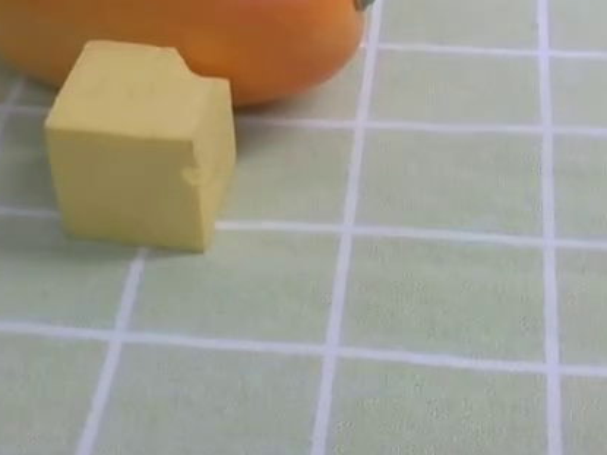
From the camera, how far is the surface at (151, 272)?
(a) 15.7 centimeters
(b) 30.5 centimeters
-> (b) 30.5 centimeters
Tell me the distance between the camera and the surface at (168, 88).
(a) 18.4 centimeters
(b) 30.1 centimeters
(c) 79.9 centimeters
(d) 49.0 centimeters
-> (b) 30.1 centimeters
Not the pixel distance, the real one: how far is the surface at (151, 272) from the surface at (530, 334)?
(a) 8.7 centimeters
(b) 17.6 centimeters
-> (a) 8.7 centimeters
what is distance of the surface at (249, 179) to the camera
(a) 32.8 centimeters
(b) 15.4 centimeters
(c) 7.3 centimeters
(d) 3.4 centimeters
-> (a) 32.8 centimeters
Can you tell how far the surface at (530, 334) is from the camera?
(a) 52.1 centimeters
(b) 28.6 centimeters
-> (b) 28.6 centimeters
